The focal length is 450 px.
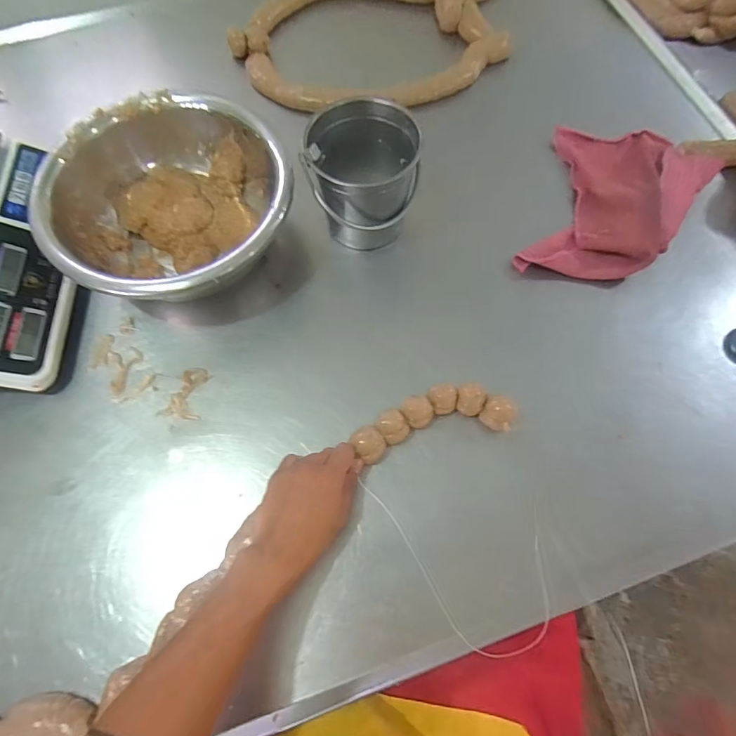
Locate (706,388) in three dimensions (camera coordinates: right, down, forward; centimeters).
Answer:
(41.0, 2.4, 54.7)

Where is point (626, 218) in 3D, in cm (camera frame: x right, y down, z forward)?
(33.1, -19.1, 57.9)

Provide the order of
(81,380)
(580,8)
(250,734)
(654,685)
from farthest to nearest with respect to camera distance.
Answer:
(654,685) → (580,8) → (81,380) → (250,734)

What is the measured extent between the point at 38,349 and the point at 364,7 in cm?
75.7

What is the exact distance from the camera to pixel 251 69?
0.728 meters

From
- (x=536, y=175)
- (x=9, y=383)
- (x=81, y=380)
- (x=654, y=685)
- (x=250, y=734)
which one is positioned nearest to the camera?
(x=250, y=734)

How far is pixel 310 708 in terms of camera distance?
0.424 m

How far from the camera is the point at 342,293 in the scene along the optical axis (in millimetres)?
616

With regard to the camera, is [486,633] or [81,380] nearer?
[486,633]

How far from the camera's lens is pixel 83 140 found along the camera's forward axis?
542 mm

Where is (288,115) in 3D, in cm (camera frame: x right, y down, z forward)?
(-12.0, -38.0, 68.1)

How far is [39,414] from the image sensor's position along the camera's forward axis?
0.532 m

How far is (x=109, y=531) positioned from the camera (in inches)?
18.94

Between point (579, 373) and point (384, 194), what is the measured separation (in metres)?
0.327

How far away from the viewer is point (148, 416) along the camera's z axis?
52.8 centimetres

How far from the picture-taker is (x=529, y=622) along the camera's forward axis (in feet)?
1.452

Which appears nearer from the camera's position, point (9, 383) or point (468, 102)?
point (9, 383)

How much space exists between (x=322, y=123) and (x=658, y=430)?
21.22 inches

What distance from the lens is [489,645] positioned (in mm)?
436

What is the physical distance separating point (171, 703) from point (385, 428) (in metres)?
0.291

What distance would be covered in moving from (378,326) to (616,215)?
0.342 meters

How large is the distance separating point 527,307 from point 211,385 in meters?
0.410
